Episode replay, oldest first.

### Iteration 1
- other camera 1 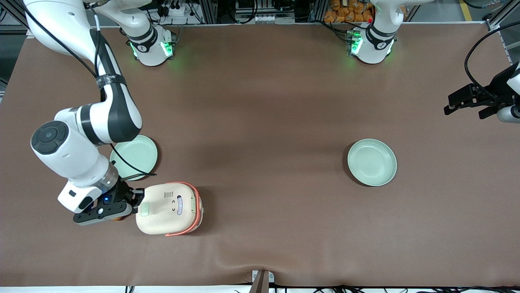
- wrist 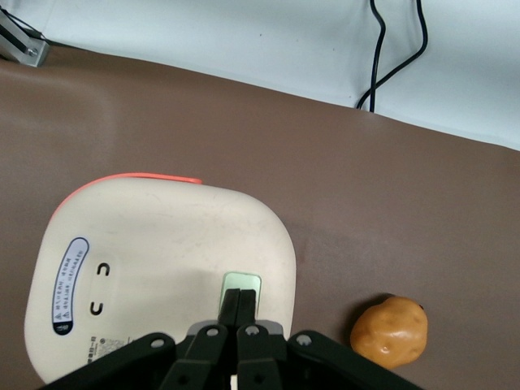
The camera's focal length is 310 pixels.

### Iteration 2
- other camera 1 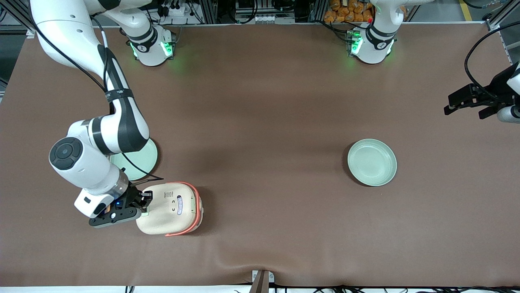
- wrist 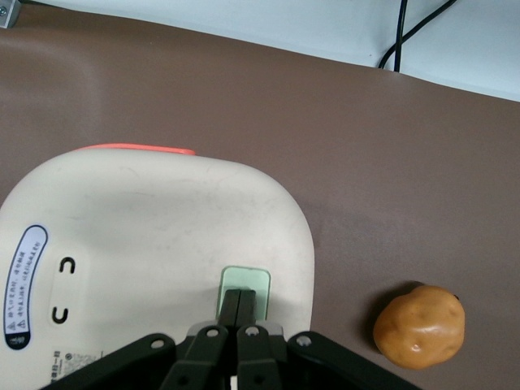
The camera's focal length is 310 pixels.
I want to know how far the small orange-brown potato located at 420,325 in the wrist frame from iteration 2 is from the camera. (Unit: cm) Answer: It's about 29.0 cm away.
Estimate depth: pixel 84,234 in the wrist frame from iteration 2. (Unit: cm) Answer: I'd say 16.7 cm.
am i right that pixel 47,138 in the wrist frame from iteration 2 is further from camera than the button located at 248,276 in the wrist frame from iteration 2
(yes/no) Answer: yes
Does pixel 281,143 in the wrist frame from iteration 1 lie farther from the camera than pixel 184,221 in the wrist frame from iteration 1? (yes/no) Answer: yes
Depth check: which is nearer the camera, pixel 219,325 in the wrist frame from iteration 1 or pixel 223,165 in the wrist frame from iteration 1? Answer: Pixel 219,325 in the wrist frame from iteration 1.
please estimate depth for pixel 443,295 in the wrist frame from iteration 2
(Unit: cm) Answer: 30.7 cm, roughly.
